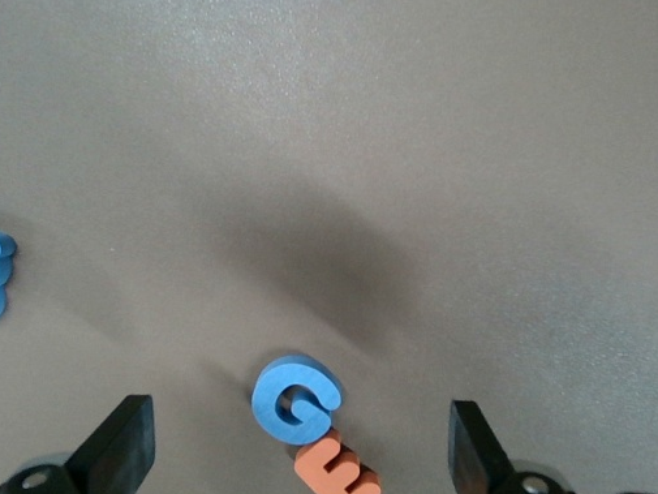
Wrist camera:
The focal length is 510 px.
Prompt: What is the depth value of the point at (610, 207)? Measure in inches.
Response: The camera is 7.0 inches from the point at (610, 207).

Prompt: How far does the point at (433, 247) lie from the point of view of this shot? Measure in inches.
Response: Roughly 7.2 inches from the viewpoint.

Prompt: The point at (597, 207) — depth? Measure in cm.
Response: Its depth is about 17.8 centimetres.

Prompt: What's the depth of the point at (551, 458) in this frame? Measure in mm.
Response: About 196 millimetres.

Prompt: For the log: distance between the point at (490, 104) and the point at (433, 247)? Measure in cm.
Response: About 5.3 centimetres, straight-line.

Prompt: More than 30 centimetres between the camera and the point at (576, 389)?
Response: no

